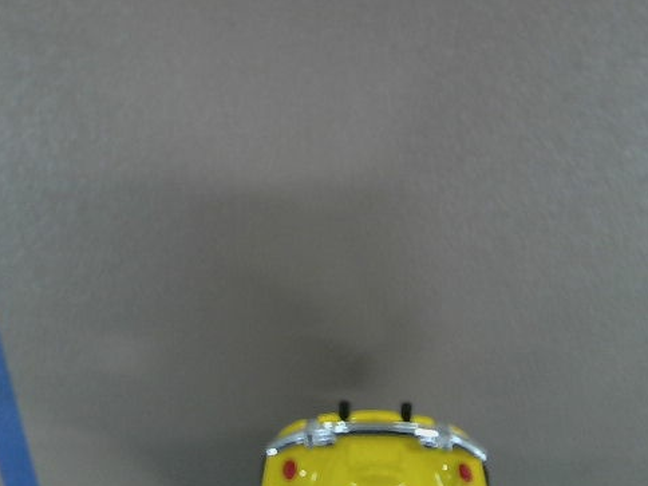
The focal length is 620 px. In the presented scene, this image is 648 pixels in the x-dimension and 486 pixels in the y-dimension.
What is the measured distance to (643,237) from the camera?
0.135 metres

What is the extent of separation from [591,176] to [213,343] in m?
0.092

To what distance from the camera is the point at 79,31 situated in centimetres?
11.6

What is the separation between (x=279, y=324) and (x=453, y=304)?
4.1 centimetres

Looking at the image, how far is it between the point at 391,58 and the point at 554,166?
1.61 inches

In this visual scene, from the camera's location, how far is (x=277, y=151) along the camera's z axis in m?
0.126

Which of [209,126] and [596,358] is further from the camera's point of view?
[596,358]

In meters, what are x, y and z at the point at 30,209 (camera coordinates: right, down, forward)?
(-0.063, -0.007, 0.133)

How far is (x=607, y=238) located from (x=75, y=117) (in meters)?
0.114

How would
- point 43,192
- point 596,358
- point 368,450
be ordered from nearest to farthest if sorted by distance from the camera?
point 368,450
point 43,192
point 596,358

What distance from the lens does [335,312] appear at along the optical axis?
14.4 cm

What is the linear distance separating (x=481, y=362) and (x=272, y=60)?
0.086 metres

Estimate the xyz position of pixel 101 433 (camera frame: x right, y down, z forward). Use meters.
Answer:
(-0.059, 0.051, 0.162)

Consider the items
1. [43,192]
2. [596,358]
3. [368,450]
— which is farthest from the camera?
[596,358]

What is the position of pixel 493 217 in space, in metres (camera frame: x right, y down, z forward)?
(0.036, -0.005, 0.133)

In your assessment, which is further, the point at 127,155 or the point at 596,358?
the point at 596,358

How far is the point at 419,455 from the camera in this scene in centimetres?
11.1

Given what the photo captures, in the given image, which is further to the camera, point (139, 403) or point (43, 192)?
point (139, 403)

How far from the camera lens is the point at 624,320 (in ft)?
0.477

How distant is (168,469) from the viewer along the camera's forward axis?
6.61 inches

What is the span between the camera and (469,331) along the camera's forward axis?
14.7cm

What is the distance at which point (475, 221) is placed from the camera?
0.134 meters
